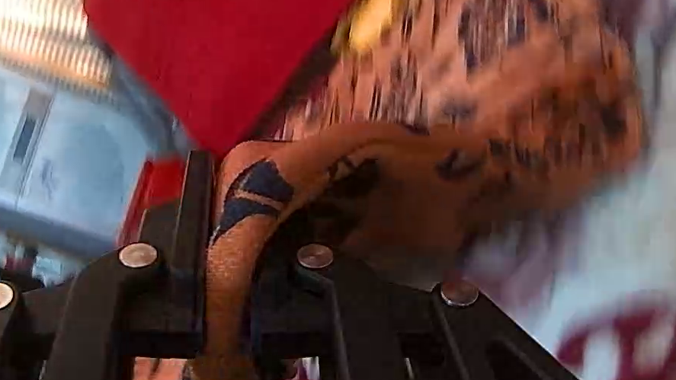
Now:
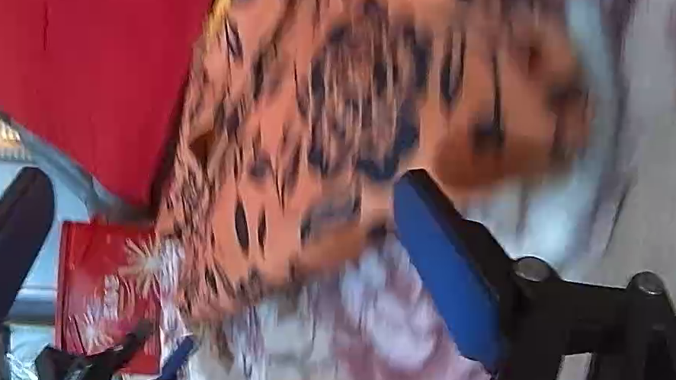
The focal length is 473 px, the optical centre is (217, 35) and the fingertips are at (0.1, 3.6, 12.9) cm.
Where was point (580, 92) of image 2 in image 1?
[635, 86]
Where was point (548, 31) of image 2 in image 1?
[620, 49]
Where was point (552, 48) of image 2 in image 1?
[620, 58]
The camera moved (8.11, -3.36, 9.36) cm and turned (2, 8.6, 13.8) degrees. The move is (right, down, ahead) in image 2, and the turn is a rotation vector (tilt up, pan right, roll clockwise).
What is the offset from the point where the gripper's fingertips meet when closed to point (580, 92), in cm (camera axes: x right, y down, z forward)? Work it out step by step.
Match in image 1: (635, 86)
Lens distortion: too large to triangulate
Depth ≈ 11.3 cm
Right of the camera ≈ 11.2 cm
Down from the camera ≈ 1.7 cm
From the fingertips = (right, down, depth) - fingertips = (11.2, 1.7, 11.3) - (0.1, 3.6, 12.9) = (11.1, -1.9, -1.6) cm
Would the fingertips close on that exact spot? no
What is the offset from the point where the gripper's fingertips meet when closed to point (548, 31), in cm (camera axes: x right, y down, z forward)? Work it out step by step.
Match in image 1: (620, 49)
Lens distortion: too large to triangulate
Depth ≈ 12.4 cm
Right of the camera ≈ 10.6 cm
Down from the camera ≈ -0.1 cm
From the fingertips = (right, down, depth) - fingertips = (10.6, -0.1, 12.4) - (0.1, 3.6, 12.9) = (10.5, -3.7, -0.5) cm
Would the fingertips close on that exact spot? no
